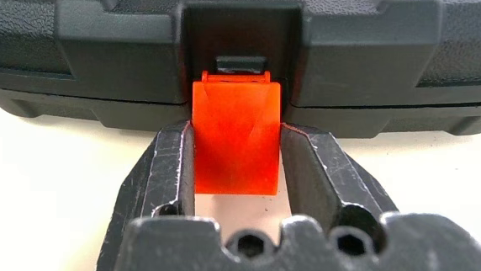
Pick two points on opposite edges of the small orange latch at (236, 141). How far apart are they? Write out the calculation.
True span ≈ 3.8 cm
Opposite edges: (236, 75), (236, 193)
Span in pixels = 193 - 75 = 118 px
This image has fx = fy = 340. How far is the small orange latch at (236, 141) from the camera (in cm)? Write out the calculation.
Depth = focal length · true span / span in pixels = 340 · 3.8 / 118 = 10.9 cm
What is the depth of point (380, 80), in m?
0.098
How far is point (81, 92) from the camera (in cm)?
11.5
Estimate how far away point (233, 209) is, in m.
0.120
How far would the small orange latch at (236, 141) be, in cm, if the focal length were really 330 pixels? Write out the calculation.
Depth = focal length · true span / span in pixels = 330 · 3.8 / 118 = 10.6 cm
